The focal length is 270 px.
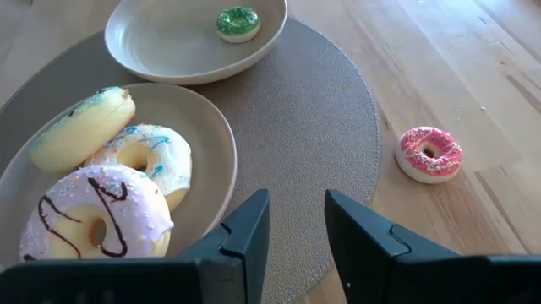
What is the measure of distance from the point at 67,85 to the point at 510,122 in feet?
1.43

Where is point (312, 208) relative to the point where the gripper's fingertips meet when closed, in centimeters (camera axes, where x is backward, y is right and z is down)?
(-9.8, 1.8, 2.3)

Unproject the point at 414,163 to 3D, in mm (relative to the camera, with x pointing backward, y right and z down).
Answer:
(-210, 107, 7)

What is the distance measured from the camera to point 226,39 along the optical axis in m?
0.30

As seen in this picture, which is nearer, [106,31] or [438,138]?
[438,138]

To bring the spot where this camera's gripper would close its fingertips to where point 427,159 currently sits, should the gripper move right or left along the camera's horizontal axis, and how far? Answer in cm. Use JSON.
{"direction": "right", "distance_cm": 10.5}

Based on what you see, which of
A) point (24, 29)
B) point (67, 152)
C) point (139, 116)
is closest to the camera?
point (67, 152)

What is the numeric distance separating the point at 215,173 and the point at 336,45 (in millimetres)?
197

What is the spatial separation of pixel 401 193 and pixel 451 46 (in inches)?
7.65

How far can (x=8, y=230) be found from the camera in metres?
0.20

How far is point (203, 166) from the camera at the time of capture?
226mm

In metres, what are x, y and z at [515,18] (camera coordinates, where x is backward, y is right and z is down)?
(-0.311, 0.274, -0.155)

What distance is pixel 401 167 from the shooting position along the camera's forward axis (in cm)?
22.1

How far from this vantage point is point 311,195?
21.2 cm

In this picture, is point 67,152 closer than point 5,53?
Yes

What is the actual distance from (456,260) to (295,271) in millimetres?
157

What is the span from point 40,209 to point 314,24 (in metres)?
0.31

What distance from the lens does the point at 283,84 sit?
276 millimetres

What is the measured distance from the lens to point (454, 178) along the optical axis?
0.699ft

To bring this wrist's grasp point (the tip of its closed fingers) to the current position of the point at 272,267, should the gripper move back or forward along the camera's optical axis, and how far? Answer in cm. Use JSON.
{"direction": "forward", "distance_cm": 7.8}

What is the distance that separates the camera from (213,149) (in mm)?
234

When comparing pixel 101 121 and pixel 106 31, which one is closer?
pixel 101 121

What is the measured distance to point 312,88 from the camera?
10.69 inches

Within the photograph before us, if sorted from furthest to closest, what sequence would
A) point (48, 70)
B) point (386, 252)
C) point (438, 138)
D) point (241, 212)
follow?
point (48, 70)
point (438, 138)
point (241, 212)
point (386, 252)

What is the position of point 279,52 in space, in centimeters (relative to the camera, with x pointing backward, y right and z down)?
(-30.2, 0.5, -11.1)

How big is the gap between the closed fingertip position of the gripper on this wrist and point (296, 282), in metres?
0.10

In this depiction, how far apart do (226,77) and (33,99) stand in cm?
21.1
